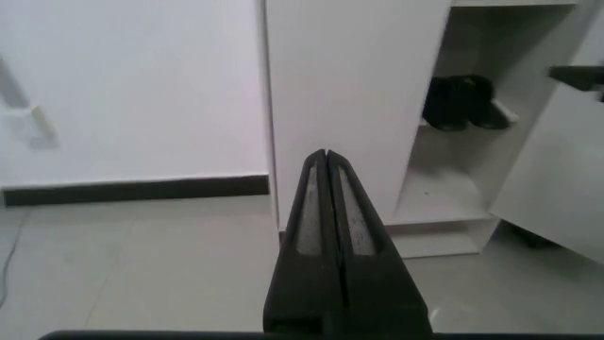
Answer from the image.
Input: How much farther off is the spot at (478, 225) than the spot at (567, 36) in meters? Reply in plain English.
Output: The depth of the spot at (478, 225) exceeds that of the spot at (567, 36) by 0.250 m.
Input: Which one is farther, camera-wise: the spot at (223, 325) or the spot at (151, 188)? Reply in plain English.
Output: Depth comparison of the spot at (223, 325) and the spot at (151, 188): the farther is the spot at (151, 188).
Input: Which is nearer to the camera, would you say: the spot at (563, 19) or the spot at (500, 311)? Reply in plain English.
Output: In the depth comparison of the spot at (563, 19) and the spot at (500, 311), the closer one is the spot at (563, 19).
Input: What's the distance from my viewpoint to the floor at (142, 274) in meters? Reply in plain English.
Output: From the look of it, the floor at (142, 274) is 0.655 m from the camera.
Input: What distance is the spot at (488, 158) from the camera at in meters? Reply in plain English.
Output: From the look of it, the spot at (488, 158) is 0.628 m from the camera.
